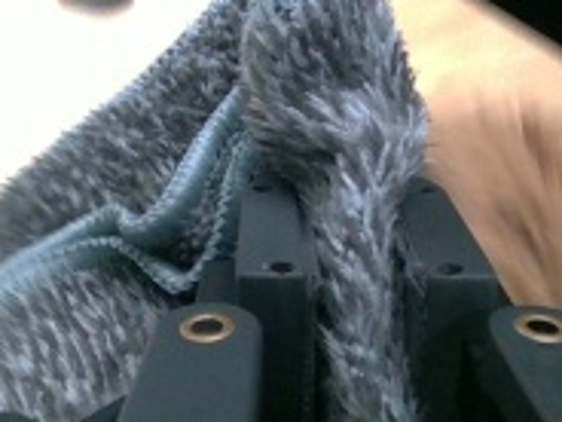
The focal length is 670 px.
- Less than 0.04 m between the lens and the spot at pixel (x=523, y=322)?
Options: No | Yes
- No
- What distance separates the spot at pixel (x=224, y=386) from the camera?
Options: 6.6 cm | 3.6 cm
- 6.6 cm
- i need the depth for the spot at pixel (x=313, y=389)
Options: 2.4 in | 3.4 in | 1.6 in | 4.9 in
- 3.4 in
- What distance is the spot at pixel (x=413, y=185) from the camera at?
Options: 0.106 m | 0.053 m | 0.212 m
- 0.106 m
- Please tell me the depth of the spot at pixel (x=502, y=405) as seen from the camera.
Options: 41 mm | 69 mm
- 69 mm
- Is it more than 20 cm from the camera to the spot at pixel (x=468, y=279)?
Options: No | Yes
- No
